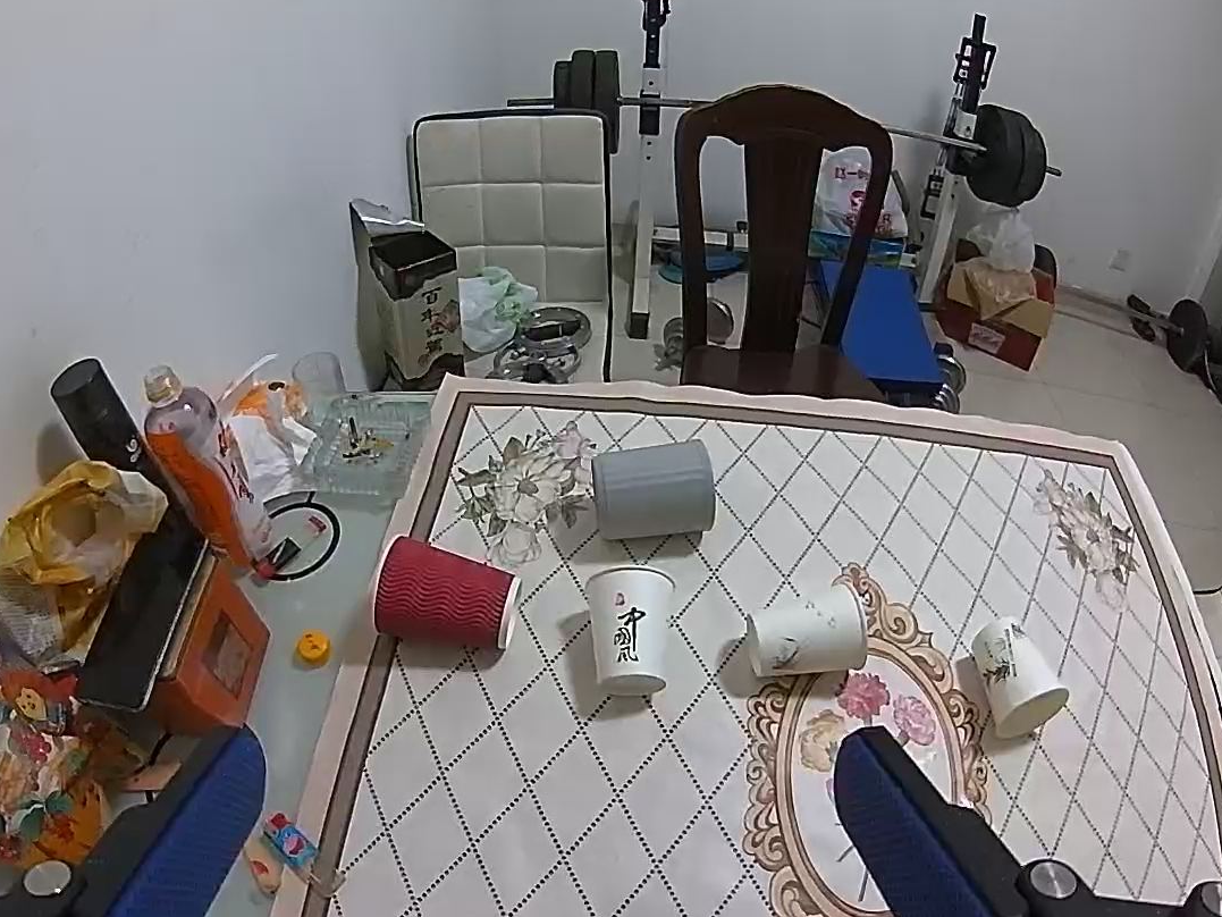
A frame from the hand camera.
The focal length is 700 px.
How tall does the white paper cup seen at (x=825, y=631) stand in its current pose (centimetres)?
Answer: About 6.9 centimetres.
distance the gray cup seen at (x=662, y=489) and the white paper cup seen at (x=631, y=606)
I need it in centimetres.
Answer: About 12.1 centimetres.
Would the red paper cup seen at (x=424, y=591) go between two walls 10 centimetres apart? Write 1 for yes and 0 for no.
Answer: 1
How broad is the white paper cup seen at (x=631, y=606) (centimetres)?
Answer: About 6.0 centimetres.
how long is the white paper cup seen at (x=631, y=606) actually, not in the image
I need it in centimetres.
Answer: About 10.3 centimetres.
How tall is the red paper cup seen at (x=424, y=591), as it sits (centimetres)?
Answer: About 8.4 centimetres.
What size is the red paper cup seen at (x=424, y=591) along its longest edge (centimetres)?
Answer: About 11.5 centimetres.
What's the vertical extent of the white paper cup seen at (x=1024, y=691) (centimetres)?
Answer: About 7.0 centimetres.
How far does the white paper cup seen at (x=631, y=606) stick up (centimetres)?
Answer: About 6.6 centimetres.
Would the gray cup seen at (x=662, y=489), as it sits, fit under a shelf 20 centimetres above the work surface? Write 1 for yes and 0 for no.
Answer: 1
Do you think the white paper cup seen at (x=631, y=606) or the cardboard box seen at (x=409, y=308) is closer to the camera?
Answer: The white paper cup.
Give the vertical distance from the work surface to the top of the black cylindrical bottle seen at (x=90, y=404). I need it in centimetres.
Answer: About 26.0 centimetres.
